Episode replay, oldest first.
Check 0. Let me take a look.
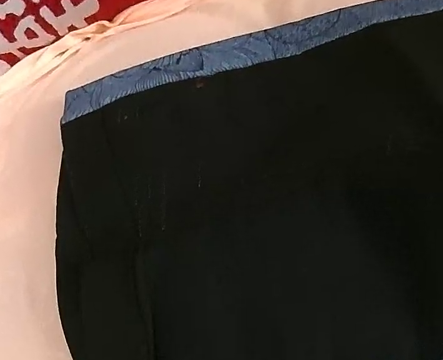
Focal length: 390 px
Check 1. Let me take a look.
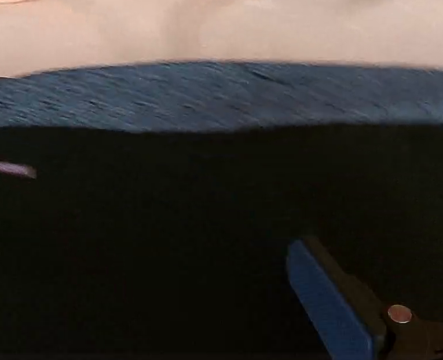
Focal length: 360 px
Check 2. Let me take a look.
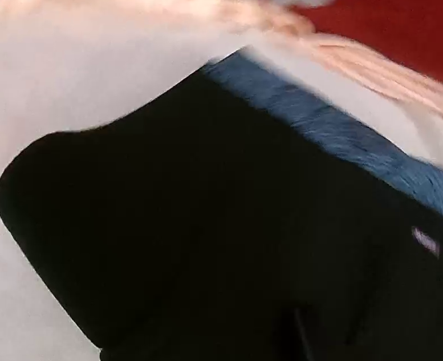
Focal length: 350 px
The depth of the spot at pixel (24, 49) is 28cm.
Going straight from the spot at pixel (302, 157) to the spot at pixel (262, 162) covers 3cm.
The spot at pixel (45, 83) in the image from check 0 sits 43cm from the camera.
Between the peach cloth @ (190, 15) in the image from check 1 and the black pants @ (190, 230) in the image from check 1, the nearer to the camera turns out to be the black pants.
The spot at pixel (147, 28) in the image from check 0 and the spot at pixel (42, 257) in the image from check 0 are 28cm apart.
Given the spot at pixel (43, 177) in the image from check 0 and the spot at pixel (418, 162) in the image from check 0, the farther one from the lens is the spot at pixel (43, 177) in the image from check 0.
